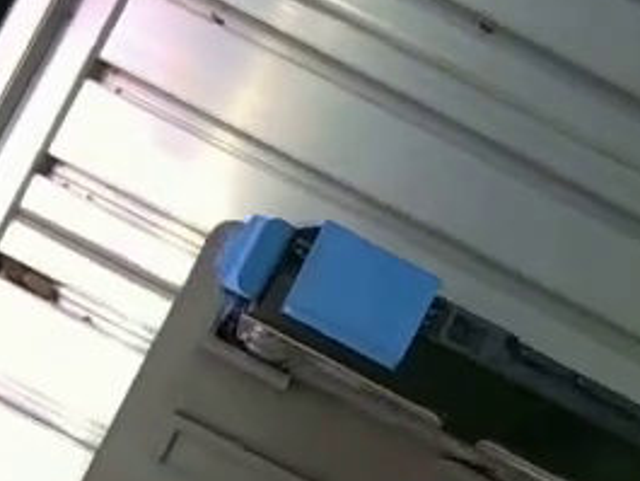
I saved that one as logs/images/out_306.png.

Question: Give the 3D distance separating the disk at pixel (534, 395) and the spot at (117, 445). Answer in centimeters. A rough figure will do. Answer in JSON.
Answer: {"value_cm": 18}

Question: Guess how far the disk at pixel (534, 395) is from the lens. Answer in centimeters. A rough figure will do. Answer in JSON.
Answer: {"value_cm": 20}

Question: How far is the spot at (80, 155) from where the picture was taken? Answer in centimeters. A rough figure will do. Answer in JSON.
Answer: {"value_cm": 35}

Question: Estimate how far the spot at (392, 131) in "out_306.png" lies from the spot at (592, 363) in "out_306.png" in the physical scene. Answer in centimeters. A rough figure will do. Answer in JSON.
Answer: {"value_cm": 11}

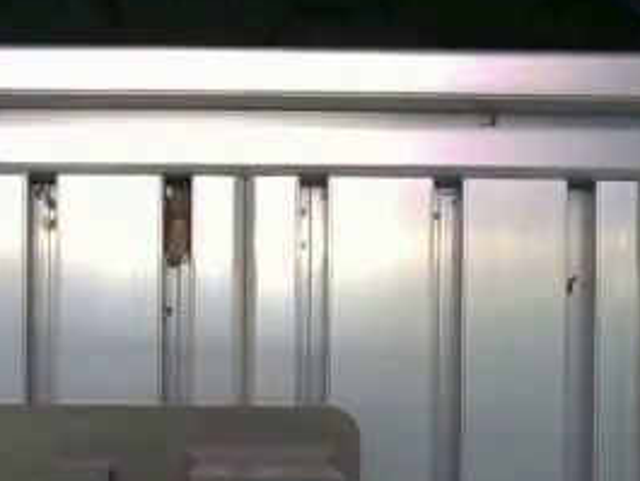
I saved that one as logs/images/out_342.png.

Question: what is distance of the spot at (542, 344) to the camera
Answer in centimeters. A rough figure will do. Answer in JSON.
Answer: {"value_cm": 29}

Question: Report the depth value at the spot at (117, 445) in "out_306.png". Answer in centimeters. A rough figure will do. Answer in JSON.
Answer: {"value_cm": 33}

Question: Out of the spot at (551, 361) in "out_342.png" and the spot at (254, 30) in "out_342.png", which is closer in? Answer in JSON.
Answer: {"value": "spot at (551, 361) in \"out_342.png\""}

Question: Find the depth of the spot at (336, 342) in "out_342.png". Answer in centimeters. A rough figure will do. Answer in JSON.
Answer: {"value_cm": 28}

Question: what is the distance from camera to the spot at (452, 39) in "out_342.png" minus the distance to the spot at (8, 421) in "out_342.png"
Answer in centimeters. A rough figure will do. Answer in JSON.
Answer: {"value_cm": 89}

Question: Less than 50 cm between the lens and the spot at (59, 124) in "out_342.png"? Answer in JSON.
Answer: {"value": true}

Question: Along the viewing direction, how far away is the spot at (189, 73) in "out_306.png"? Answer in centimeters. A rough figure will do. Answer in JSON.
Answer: {"value_cm": 36}

